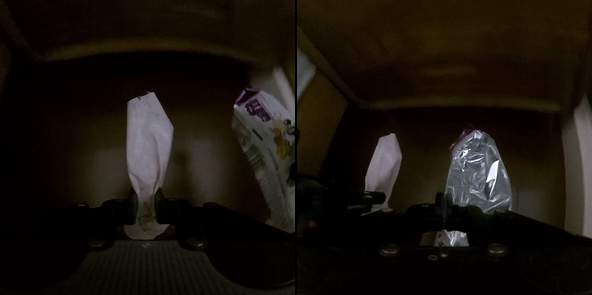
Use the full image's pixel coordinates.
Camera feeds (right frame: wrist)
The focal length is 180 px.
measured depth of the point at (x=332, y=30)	21.4 centimetres
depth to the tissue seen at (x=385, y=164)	26.2 centimetres
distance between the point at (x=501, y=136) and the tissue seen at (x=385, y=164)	29.9 centimetres
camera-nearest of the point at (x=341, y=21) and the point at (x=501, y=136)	the point at (x=341, y=21)
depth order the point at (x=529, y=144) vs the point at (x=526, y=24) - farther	the point at (x=529, y=144)
